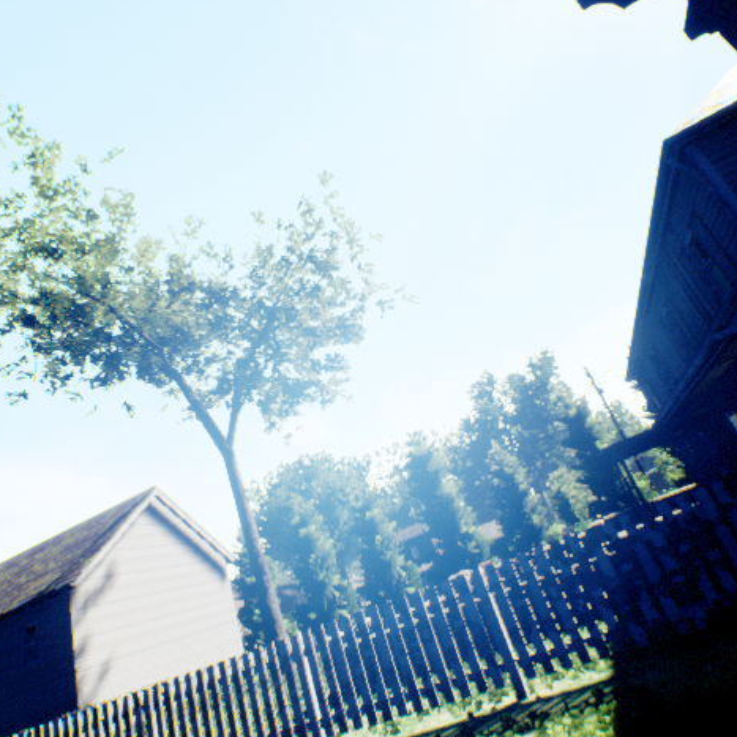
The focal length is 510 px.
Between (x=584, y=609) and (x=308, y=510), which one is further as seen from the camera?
(x=308, y=510)

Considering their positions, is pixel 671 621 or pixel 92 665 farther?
pixel 92 665

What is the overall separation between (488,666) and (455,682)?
0.46 metres

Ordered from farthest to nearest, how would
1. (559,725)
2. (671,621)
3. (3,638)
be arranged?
(3,638) → (671,621) → (559,725)

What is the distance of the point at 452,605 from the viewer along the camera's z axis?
6.15 m

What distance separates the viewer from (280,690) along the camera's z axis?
6799mm

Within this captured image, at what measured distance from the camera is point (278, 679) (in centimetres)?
684

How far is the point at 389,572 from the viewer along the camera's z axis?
36.4 meters

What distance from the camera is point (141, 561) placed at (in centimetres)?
2620

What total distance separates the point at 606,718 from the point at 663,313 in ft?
47.2

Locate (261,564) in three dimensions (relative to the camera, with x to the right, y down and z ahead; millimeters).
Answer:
(-3897, 7155, 18794)

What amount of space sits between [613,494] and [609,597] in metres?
26.6

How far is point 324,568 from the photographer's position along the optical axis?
3807 centimetres

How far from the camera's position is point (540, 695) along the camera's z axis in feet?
18.1

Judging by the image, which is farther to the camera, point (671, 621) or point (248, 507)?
point (248, 507)

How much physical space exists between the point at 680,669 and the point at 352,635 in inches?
145

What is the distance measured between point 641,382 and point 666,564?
22.4 meters

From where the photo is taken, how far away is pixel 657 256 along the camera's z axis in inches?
525

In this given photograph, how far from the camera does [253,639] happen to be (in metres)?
40.2

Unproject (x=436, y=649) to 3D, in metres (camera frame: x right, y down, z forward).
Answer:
(0.82, 3.36, 6.11)

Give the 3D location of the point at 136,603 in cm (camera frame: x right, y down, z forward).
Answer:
(-1112, 1130, 2491)

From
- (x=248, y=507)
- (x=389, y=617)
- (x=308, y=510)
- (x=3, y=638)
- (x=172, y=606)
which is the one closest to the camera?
(x=389, y=617)

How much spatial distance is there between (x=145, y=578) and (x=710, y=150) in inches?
1116
